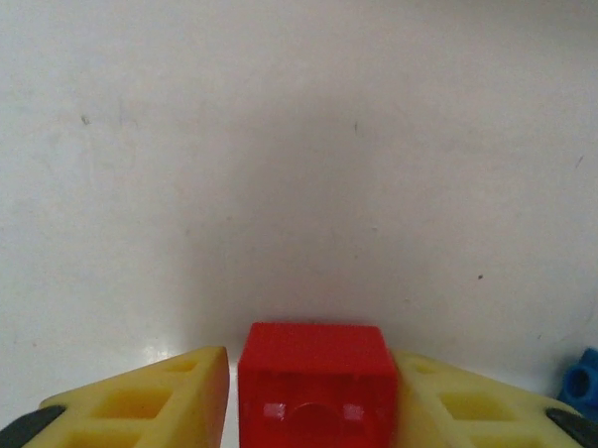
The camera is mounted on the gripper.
| the red brick at pixel (317, 392) depth (from camera) | 7.6 cm |
| point (299, 266) observed depth | 9.7 cm |
| sensor-to-point (253, 185) distance | 9.3 cm |
| point (302, 286) distance from viewpoint | 9.8 cm |
